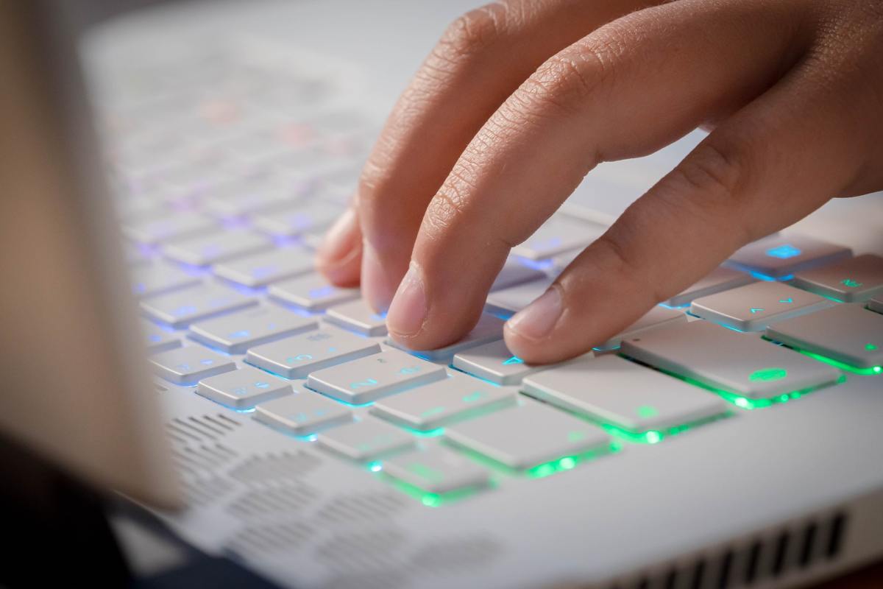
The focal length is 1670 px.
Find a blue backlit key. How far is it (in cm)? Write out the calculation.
Position in the image: (443, 402)
Endpoints: (372, 412), (516, 391)
Apparent size = sqrt((516 - 372)^2 + (412 - 391)^2) = 146 px
Actual size ≈ 2.0 cm
Depth = focal length * actual size / apparent size = 1670 * 2.0 / 146 = 22.9 cm
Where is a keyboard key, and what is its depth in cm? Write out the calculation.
Position in the image: (728, 360)
Endpoints: (623, 341), (835, 380)
Apparent size = sqrt((835 - 623)^2 + (380 - 341)^2) = 216 px
Actual size ≈ 3.0 cm
Depth = focal length * actual size / apparent size = 1670 * 3.0 / 216 = 23.2 cm
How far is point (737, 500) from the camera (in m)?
0.20
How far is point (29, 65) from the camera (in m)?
0.18
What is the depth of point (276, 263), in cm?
30.4
